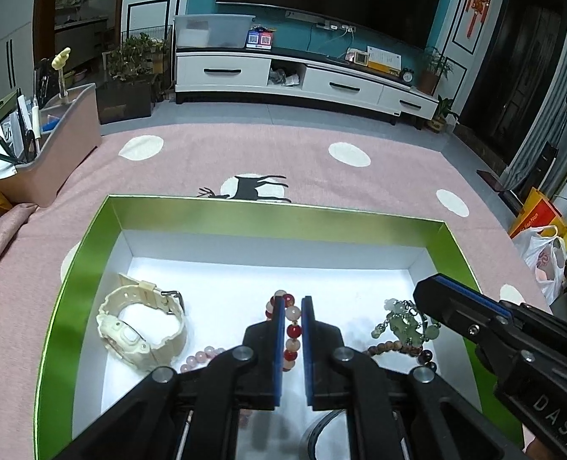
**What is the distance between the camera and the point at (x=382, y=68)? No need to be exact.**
About 168 centimeters.

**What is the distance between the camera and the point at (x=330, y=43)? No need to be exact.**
About 157 centimeters.

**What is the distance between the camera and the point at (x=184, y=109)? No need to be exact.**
About 144 centimeters.

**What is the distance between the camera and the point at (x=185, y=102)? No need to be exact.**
About 151 centimeters.

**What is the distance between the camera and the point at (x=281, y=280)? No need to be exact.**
About 22 centimeters.

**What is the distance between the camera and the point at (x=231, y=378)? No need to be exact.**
About 7 centimeters.

